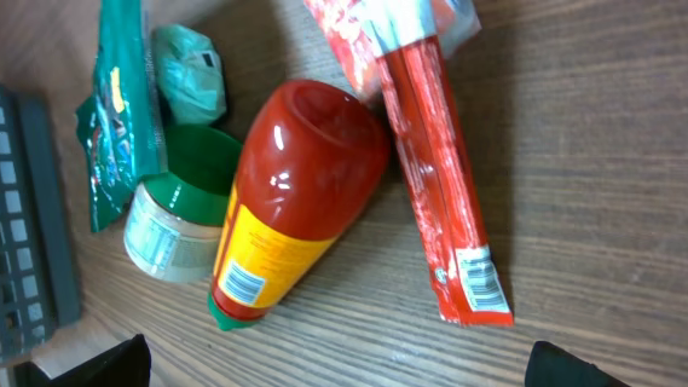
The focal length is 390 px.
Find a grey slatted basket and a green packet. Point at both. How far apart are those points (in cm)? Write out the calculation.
Grey slatted basket: pixel (16, 273), depth ~ 47.5 cm
Green packet: pixel (117, 115), depth ~ 21.5 cm
Gap in the image plane ~ 30.0 cm
Depth gap = 47.5 - 21.5 = 26.0 cm
Straight-line distance = sqrt(gap in the image plane**2 + depth gap**2) = sqrt(30.0**2 + 26.0**2) = 39.7 cm
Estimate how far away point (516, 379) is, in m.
0.169
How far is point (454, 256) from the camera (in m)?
0.162
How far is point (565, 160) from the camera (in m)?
0.146
